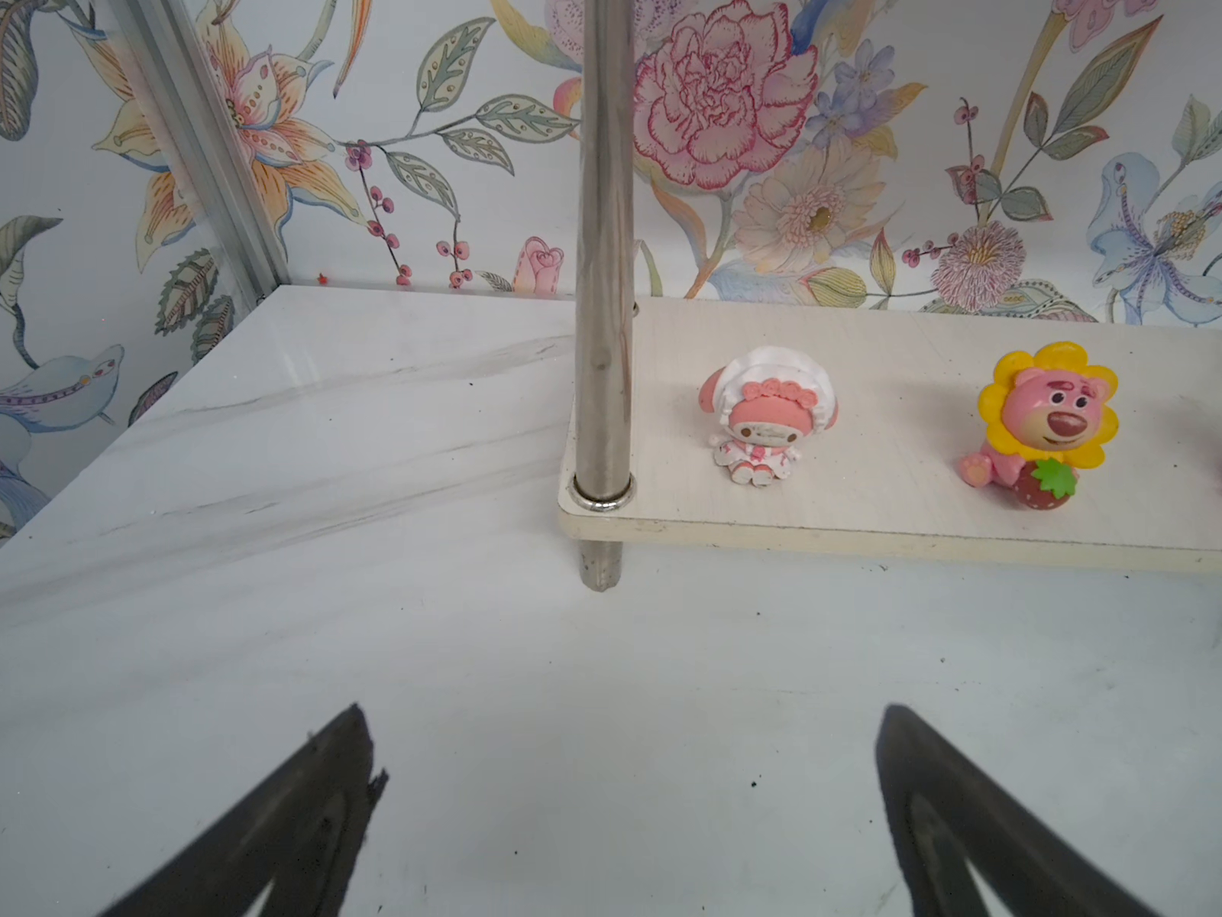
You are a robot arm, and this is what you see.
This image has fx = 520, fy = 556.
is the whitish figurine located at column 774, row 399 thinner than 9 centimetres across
Yes

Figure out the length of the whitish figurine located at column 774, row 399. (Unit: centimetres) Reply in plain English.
The longest measurement of the whitish figurine located at column 774, row 399 is around 6.4 centimetres.

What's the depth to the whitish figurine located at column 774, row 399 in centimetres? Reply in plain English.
The depth of the whitish figurine located at column 774, row 399 is 21.2 centimetres.

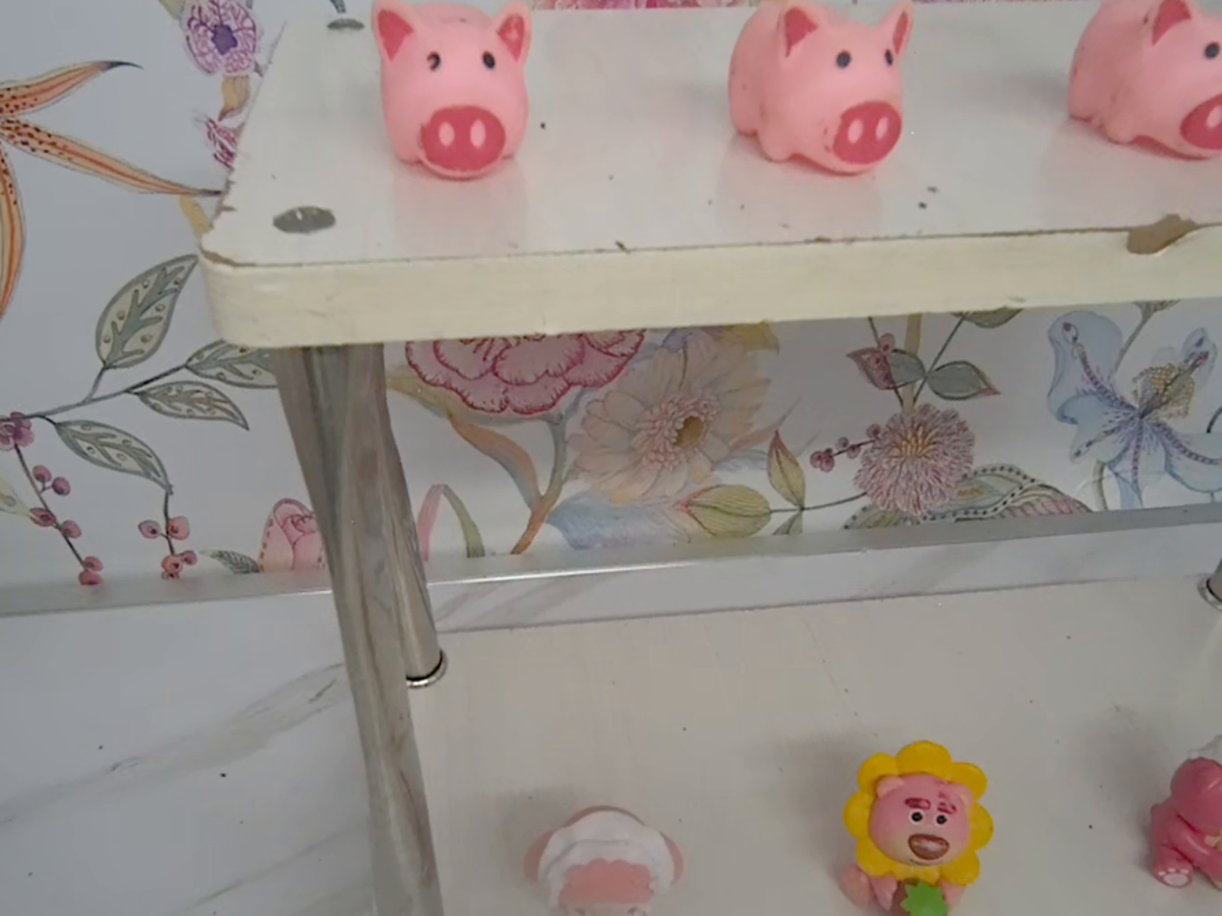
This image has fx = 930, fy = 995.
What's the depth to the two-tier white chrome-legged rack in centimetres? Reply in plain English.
The depth of the two-tier white chrome-legged rack is 45.6 centimetres.

